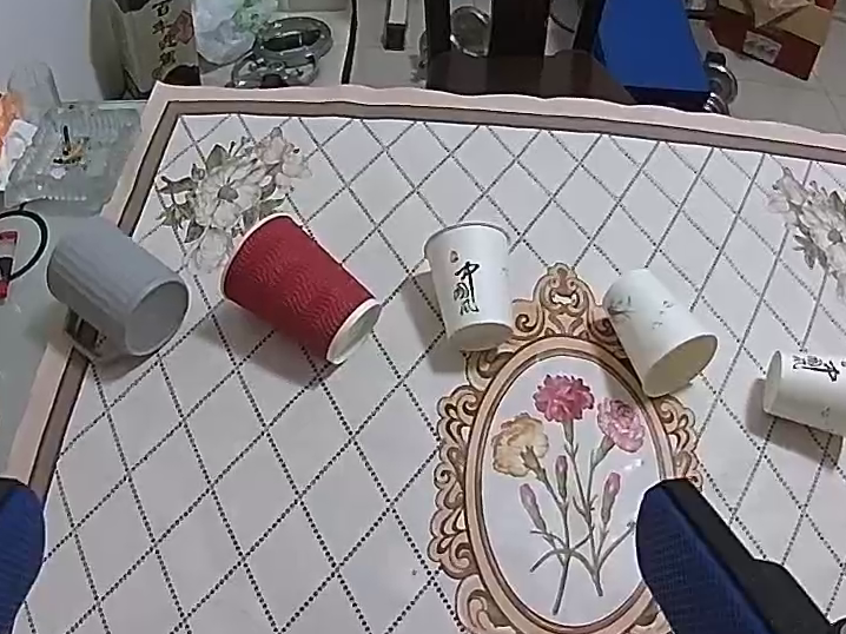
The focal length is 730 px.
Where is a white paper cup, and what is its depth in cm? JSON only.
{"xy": [811, 389], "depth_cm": 48.7}
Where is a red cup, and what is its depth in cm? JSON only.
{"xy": [281, 272], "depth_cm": 56.1}
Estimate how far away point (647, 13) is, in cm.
174.1
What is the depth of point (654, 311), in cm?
53.4
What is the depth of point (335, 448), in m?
0.547
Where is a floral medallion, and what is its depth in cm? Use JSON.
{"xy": [555, 442], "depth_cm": 53.7}
